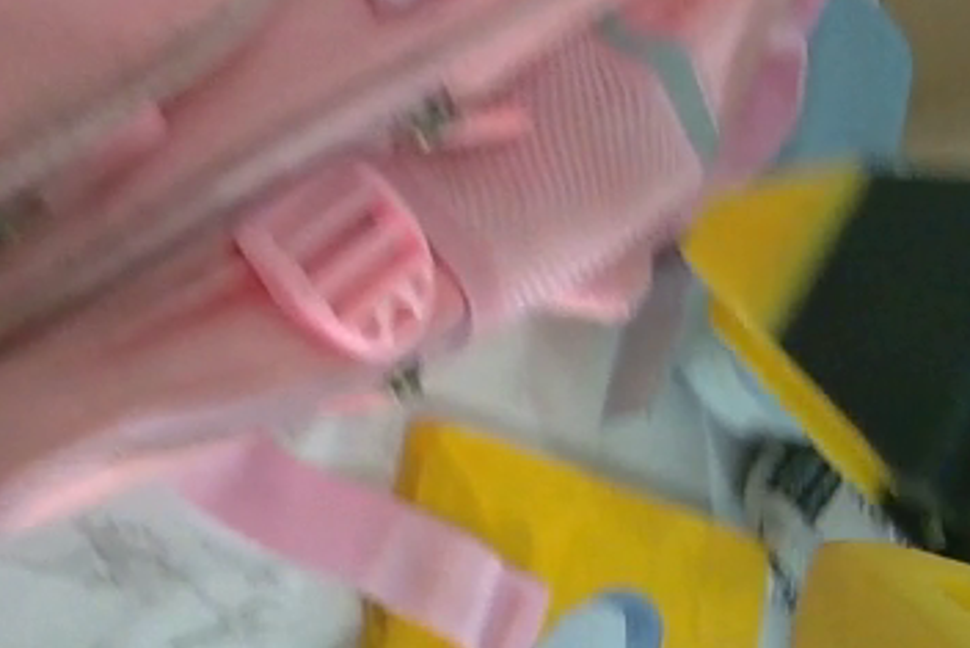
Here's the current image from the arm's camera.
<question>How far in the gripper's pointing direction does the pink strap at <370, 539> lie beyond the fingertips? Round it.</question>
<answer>5 in</answer>
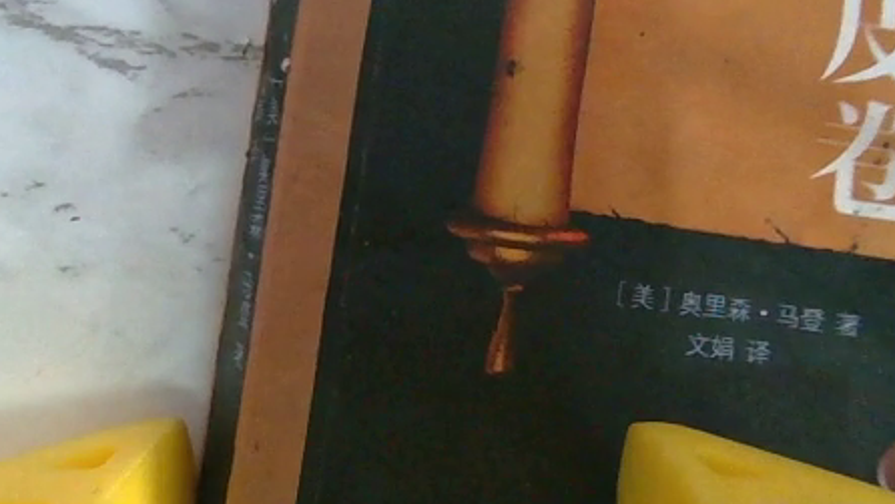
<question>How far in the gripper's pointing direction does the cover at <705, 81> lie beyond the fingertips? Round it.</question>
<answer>1 in</answer>
